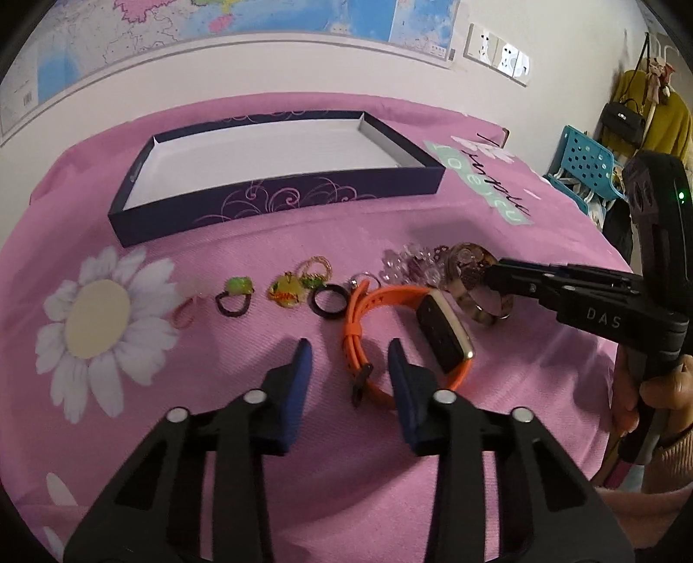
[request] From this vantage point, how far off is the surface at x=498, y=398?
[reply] 12.0 cm or so.
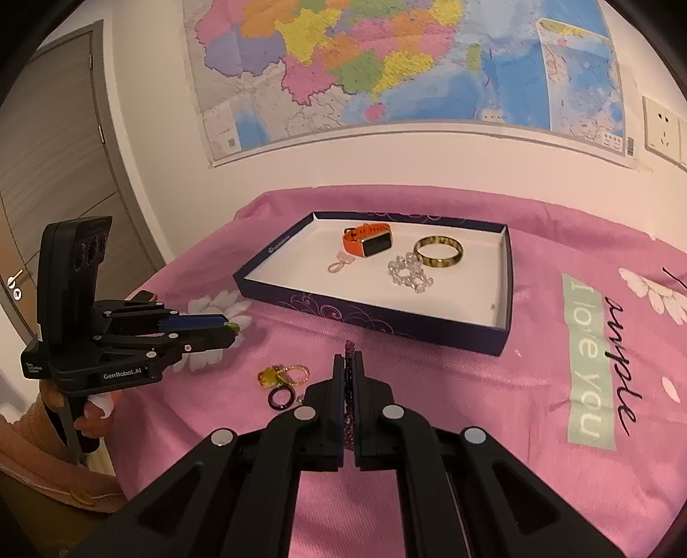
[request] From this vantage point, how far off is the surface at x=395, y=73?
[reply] 29.0 cm or so.
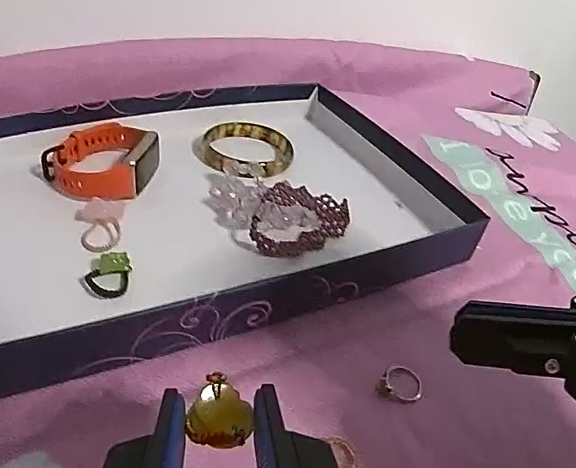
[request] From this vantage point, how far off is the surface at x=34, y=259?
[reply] 21.2 cm or so.
